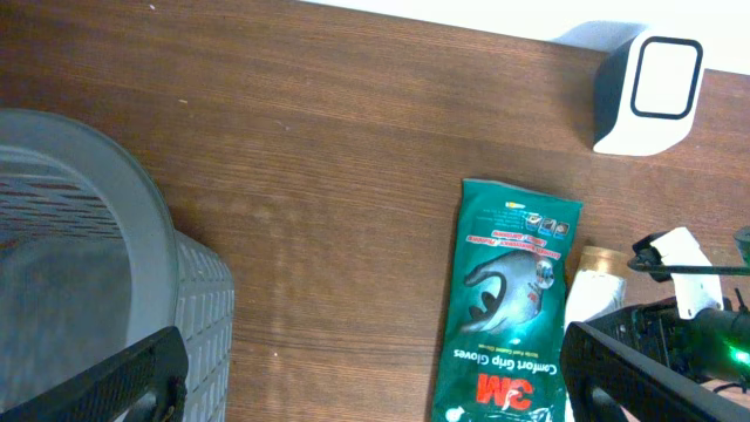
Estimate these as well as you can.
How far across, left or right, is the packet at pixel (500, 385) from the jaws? Right: 13.3 centimetres
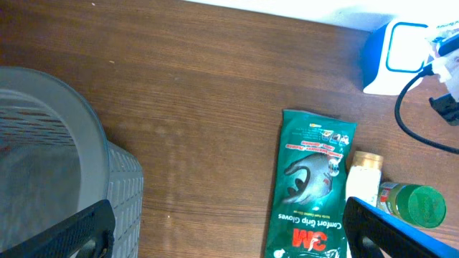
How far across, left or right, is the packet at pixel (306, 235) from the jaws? Right: 13.3 centimetres
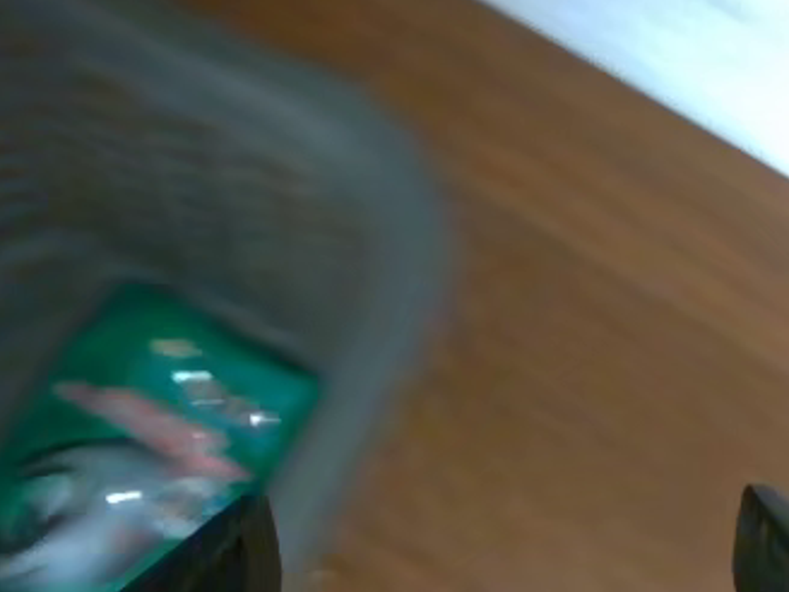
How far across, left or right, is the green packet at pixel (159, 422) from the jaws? Left: 19.9 centimetres
